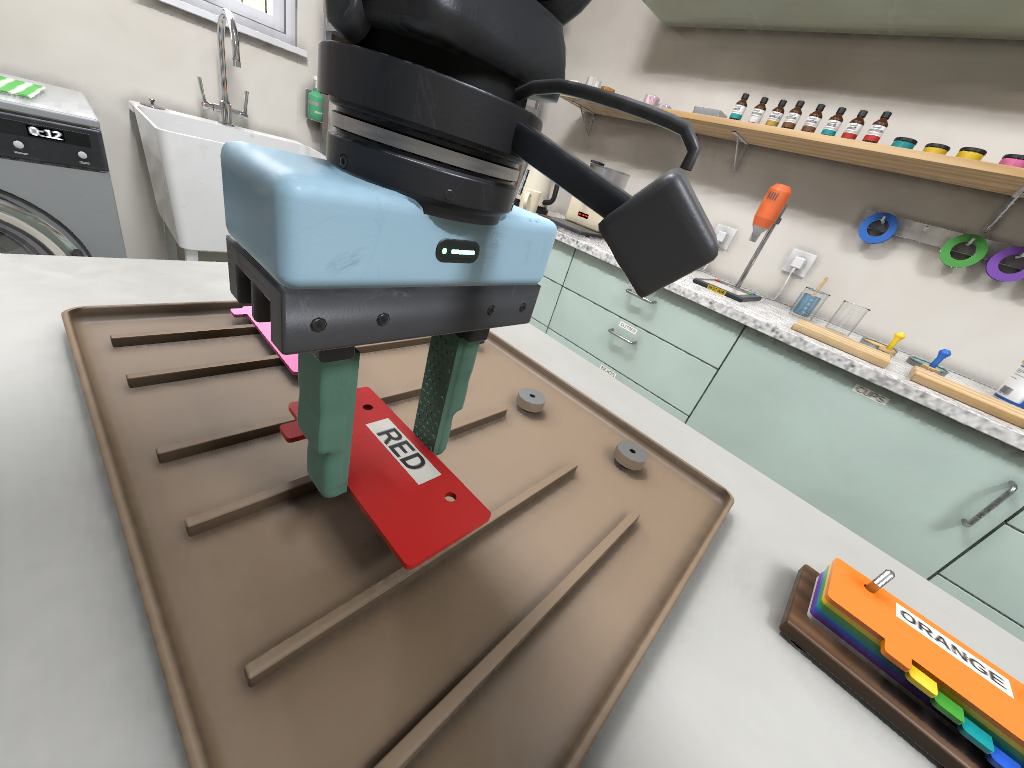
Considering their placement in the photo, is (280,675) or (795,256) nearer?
(280,675)

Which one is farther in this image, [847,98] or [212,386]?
[847,98]

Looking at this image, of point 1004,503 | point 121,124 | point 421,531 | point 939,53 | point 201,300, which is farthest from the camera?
point 121,124

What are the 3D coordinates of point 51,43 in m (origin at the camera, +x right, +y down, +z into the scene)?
(-1.462, -1.081, 1.231)

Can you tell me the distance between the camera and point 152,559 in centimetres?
17.0

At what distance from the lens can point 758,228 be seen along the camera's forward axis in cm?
120.1

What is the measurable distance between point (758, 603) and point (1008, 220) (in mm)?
1638

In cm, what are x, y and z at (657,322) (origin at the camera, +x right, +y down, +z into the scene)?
(48.2, -20.4, 128.4)

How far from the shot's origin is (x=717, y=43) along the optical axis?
59.58 inches

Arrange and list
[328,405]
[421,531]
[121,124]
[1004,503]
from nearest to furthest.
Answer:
[328,405] → [421,531] → [1004,503] → [121,124]

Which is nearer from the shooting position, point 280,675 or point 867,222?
point 280,675

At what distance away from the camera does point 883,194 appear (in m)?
1.271

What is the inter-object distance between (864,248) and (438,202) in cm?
176.9

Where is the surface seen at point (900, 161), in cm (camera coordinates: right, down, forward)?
(111.9, -64.1, 111.7)

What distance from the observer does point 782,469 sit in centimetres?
110.5

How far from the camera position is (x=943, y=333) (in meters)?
1.231

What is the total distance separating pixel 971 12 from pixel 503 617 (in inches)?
70.84

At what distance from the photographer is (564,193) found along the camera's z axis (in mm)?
2105

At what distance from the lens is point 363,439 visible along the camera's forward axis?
207 millimetres

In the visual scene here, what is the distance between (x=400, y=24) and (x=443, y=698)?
0.217 metres

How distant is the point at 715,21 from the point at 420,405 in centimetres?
202.7

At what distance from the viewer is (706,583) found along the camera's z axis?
254 mm

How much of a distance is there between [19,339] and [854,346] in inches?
55.00
